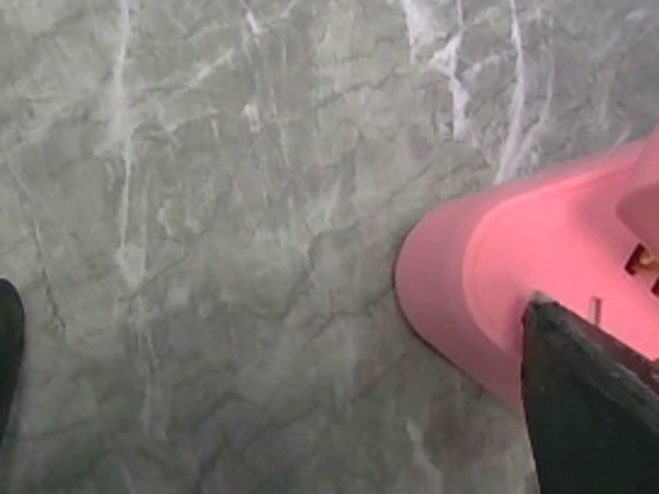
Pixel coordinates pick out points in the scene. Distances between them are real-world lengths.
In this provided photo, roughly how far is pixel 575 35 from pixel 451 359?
0.085m

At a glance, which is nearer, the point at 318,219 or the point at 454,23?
the point at 318,219

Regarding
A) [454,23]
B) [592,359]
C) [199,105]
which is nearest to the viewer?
[592,359]

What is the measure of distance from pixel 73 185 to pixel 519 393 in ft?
0.277

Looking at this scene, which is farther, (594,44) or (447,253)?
(594,44)

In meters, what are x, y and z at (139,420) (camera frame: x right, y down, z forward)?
(-0.032, 0.029, 0.159)

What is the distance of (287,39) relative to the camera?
18.4 centimetres

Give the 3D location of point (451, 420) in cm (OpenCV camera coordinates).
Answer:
(2.3, 3.3, 18.2)

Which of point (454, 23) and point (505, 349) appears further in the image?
point (454, 23)

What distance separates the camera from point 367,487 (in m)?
0.173

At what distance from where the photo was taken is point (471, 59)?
0.656 ft

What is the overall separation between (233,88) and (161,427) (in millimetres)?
63

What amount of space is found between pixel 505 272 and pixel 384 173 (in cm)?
4.1

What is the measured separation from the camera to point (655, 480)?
0.313ft

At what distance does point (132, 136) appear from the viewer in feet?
0.551

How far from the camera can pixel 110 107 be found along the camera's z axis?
6.60 inches

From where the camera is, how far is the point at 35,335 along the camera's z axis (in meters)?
0.155

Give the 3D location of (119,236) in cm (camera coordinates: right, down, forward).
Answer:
(-3.6, -0.2, 16.4)

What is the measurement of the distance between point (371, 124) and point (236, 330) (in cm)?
5.0

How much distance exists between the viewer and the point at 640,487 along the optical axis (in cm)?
9.9

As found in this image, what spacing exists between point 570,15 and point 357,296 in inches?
3.37

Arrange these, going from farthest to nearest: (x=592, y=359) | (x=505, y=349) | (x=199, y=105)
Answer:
1. (x=199, y=105)
2. (x=505, y=349)
3. (x=592, y=359)

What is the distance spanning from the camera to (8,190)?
0.158 meters
